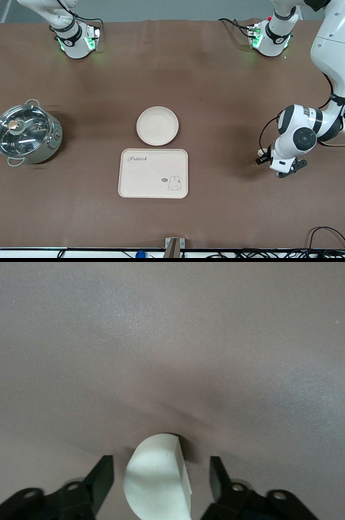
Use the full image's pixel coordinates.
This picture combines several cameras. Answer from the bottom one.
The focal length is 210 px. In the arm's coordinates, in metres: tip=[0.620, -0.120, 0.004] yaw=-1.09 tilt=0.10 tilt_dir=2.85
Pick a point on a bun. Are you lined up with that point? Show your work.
Bun: at (153, 482)
Going straight down, the gripper lands at: (160, 472)
Gap right in the picture ≈ -0.001 m
Gap up in the picture ≈ 0.007 m, after correcting for the viewing angle (in raw pixels, the point is below the landing spot)
Picture right, in the arm's axes = (cos(yaw), sin(yaw)) = (cos(-1.09), sin(-1.09)) = (0.462, -0.887)
Picture up, in the arm's axes = (-sin(yaw), cos(yaw)) = (0.887, 0.462)
Move = gap right × picture right + gap up × picture up = -0.001 × (0.462, -0.887) + 0.007 × (0.887, 0.462) = (0.006, 0.004) m
Goal = tip + move = (0.620, -0.120) + (0.006, 0.004) = (0.626, -0.116) m
Length of the move = √(0.006² + 0.004²) = 0.007 m
Lined up (within 0.02 m)? 0.007 < 0.02, so yes
